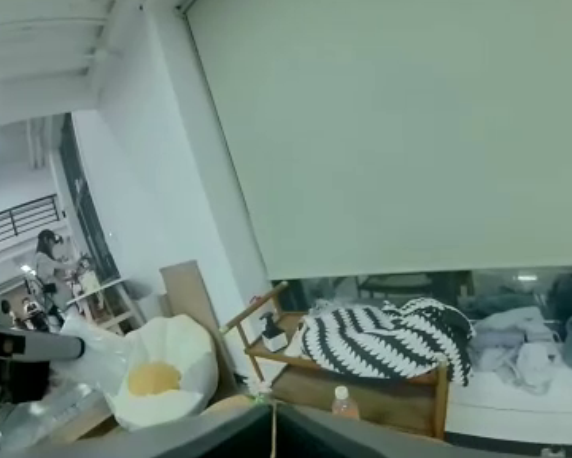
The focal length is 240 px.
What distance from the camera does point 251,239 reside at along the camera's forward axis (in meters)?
1.39

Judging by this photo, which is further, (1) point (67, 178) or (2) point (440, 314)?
(1) point (67, 178)

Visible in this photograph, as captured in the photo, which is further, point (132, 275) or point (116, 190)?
point (132, 275)

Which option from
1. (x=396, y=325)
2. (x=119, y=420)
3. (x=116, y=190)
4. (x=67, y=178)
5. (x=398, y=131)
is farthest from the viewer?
(x=67, y=178)

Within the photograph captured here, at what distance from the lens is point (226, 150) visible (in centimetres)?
137.3

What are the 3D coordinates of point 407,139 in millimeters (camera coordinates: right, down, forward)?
(426, -333, 824)

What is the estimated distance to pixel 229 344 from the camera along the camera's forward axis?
4.929ft

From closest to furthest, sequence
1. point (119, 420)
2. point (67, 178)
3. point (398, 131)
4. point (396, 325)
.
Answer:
point (396, 325) → point (398, 131) → point (119, 420) → point (67, 178)

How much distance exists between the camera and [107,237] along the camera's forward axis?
2.78 meters

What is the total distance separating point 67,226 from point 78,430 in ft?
19.75

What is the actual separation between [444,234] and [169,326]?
1814mm

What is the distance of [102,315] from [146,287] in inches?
21.45

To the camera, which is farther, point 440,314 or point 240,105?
point 240,105

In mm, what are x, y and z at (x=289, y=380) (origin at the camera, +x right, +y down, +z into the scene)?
(21, 637, 880)

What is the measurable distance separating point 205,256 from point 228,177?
475 millimetres

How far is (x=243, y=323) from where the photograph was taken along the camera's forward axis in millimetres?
1304

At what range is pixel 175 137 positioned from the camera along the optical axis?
1.28m

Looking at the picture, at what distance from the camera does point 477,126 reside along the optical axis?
0.68 meters

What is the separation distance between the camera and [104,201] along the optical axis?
8.011ft

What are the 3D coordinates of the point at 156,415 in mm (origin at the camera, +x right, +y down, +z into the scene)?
(-770, 1048, 1007)

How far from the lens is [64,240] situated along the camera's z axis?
4.92 metres

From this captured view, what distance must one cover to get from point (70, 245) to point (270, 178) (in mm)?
6681

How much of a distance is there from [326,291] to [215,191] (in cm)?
105.7
